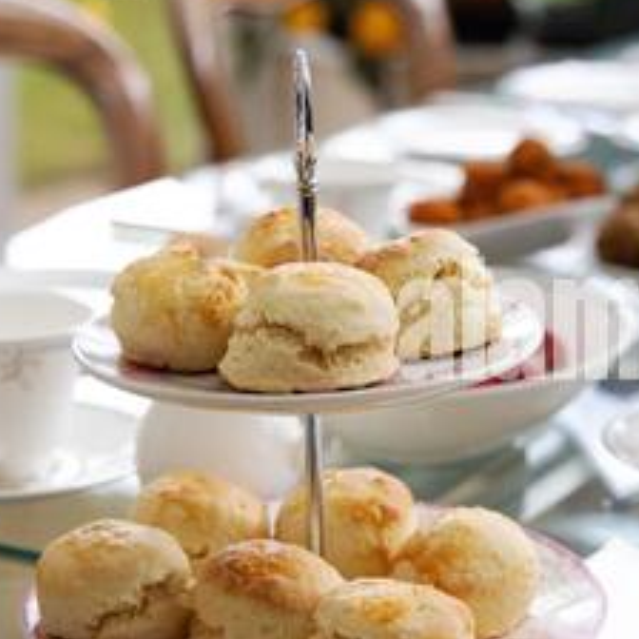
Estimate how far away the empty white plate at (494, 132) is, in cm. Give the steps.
Endpoints: (385, 133), (580, 125)
True size ≈ 14.2 cm
Size in pixels = √((580 − 385)² + (133 − 125)²) = 195 px
Focal length ≈ 3020 px
Depth = focal length × true size ÷ size in pixels = 3020 × 14.2 ÷ 195 = 219.9 cm
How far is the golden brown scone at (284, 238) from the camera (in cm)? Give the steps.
Endpoints: (232, 246), (371, 240)
True size ≈ 5.7 cm
Size in pixels = √((371 − 232)² + (246 − 240)²) = 139 px
Depth = focal length × true size ÷ size in pixels = 3020 × 5.7 ÷ 139 = 123.8 cm
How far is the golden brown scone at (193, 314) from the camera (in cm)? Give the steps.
Endpoints: (110, 294), (247, 294)
True size ≈ 5.3 cm
Size in pixels = 247 − 110 = 137 px
Depth = focal length × true size ÷ size in pixels = 3020 × 5.3 ÷ 137 = 116.8 cm
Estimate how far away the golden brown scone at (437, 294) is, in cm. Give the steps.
Endpoints: (409, 233), (463, 352)
True size ≈ 5.2 cm
Size in pixels = √((463 − 409)² + (352 − 233)²) = 131 px
Depth = focal length × true size ÷ size in pixels = 3020 × 5.2 ÷ 131 = 119.9 cm
